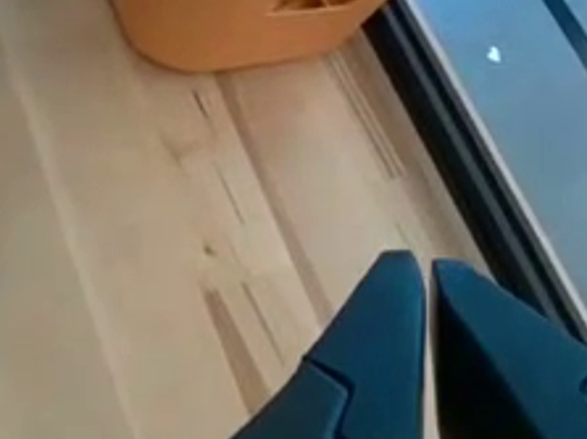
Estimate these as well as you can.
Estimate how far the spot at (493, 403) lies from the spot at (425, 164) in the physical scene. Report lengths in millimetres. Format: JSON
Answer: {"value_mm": 358}
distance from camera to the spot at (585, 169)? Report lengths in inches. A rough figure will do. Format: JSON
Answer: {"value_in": 71}
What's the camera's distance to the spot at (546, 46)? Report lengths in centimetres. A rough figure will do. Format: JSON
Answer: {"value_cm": 194}
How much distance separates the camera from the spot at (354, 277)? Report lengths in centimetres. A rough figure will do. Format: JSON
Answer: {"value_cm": 38}
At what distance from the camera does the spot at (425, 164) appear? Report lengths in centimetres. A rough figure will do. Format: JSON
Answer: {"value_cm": 43}
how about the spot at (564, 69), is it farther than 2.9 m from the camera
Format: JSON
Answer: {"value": false}
